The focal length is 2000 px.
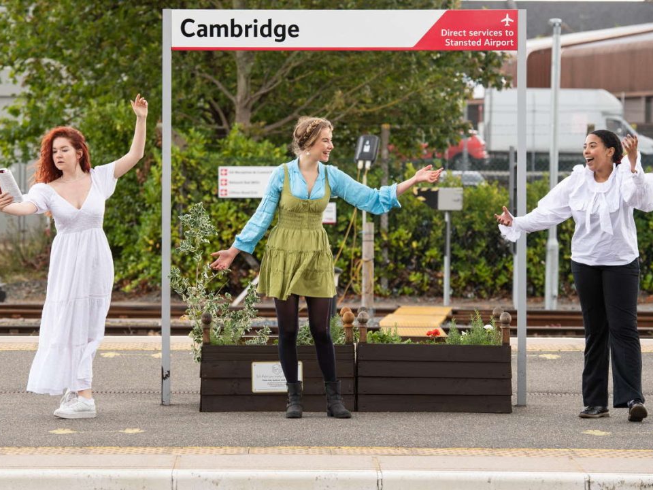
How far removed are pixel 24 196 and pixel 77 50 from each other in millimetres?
17668

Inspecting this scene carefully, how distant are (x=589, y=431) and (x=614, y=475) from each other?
7.18ft

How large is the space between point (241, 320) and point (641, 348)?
18.1 ft

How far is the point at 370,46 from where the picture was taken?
1209 centimetres

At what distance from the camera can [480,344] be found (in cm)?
1195

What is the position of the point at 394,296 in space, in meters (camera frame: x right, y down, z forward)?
(0.95, 0.72, 27.87)

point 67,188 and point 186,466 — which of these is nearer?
point 186,466

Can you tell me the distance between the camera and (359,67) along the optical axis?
28.9 metres

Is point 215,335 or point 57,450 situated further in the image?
point 215,335

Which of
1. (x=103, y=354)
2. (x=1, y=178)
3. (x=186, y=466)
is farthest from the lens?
(x=103, y=354)

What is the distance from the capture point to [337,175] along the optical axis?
11533 mm

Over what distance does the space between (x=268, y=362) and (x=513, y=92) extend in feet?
121

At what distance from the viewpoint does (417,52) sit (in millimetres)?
28520

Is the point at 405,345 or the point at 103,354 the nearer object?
the point at 405,345

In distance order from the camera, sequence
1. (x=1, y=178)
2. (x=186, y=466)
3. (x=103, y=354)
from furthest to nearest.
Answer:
(x=103, y=354) → (x=1, y=178) → (x=186, y=466)

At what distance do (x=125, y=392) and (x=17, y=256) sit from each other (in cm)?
1905

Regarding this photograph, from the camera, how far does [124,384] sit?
13.8m

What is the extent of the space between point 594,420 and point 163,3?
1858cm

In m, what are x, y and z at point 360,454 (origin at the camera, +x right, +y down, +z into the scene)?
(0.16, 1.00, 9.51)

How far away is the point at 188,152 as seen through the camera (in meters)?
27.6

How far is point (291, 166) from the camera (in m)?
11.4

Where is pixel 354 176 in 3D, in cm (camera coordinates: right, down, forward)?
(39, -96, 2814)

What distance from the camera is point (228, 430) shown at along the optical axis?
35.0ft
